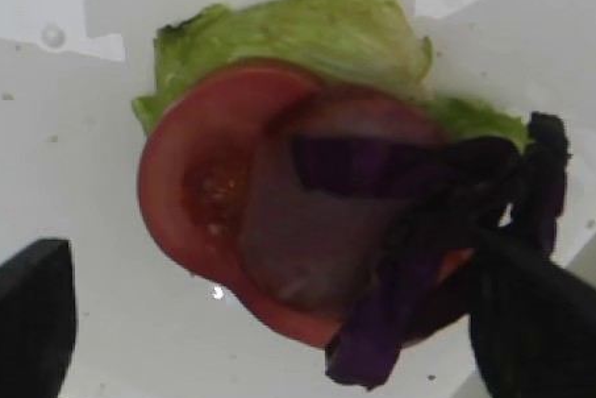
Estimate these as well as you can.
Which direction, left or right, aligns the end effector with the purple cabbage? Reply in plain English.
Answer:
Going by the photo, right.
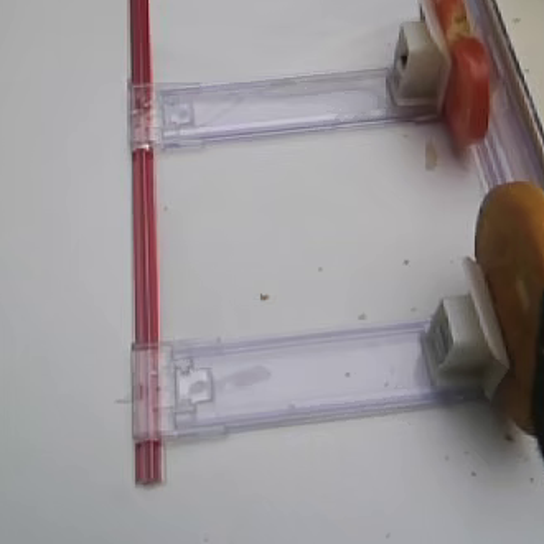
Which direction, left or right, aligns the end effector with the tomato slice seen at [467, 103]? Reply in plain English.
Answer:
Going by the photo, right.
